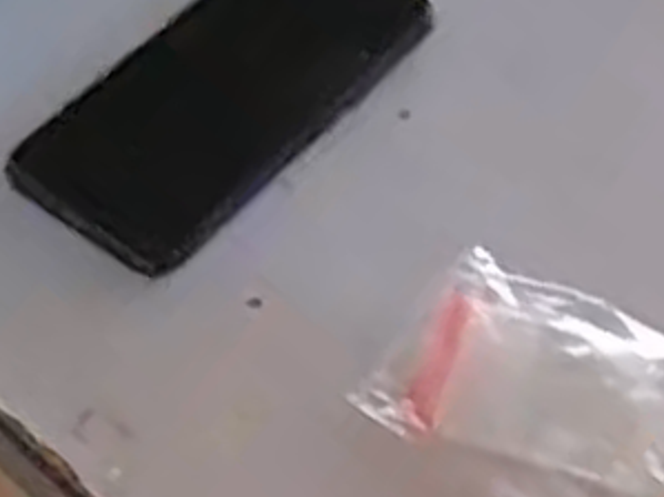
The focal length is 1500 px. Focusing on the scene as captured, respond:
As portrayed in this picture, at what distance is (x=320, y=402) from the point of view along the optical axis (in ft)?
1.54

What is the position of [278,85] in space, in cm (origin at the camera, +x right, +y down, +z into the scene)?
(-1.9, -5.9, 53.9)

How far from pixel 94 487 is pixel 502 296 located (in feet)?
0.47

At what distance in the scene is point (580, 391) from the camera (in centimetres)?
46.1

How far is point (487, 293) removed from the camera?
48.9 cm

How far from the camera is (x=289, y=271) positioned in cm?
49.7

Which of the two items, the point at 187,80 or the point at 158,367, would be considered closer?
the point at 158,367

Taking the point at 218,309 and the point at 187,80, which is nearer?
the point at 218,309

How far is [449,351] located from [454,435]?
0.095 feet

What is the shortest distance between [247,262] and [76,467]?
0.292ft

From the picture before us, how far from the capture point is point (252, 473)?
0.46m

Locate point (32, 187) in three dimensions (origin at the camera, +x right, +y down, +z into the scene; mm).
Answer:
(-102, -21, 512)

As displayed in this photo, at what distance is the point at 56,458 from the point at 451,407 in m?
0.12

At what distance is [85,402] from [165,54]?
0.14 metres

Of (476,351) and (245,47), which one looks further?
(245,47)

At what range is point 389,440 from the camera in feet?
1.51

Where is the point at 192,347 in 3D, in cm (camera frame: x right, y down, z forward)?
(-4.5, 3.2, 48.5)

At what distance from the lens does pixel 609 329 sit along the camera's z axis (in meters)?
0.48

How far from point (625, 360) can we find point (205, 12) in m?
0.20

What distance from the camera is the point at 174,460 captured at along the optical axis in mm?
461

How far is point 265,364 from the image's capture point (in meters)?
0.48
